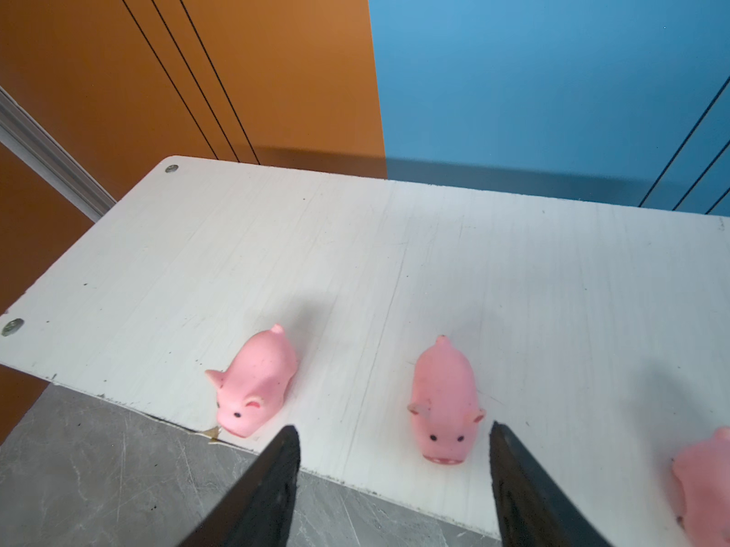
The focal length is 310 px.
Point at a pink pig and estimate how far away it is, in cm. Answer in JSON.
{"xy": [252, 384], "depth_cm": 14.4}
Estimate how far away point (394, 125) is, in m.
0.371
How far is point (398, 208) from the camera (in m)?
0.237
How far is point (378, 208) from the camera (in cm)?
23.9
